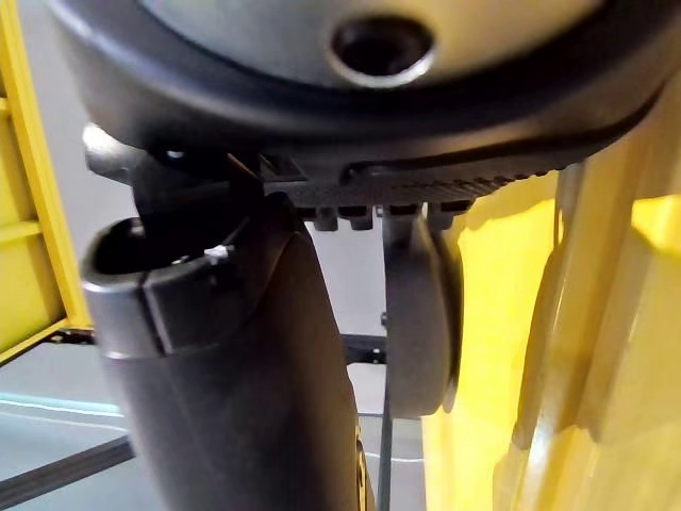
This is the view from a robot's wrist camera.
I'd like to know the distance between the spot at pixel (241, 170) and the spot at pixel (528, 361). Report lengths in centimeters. 10.1
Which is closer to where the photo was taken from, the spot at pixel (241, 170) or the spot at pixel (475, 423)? spot at pixel (241, 170)
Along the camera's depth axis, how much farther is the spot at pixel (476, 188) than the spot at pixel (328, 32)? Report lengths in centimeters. 2.6
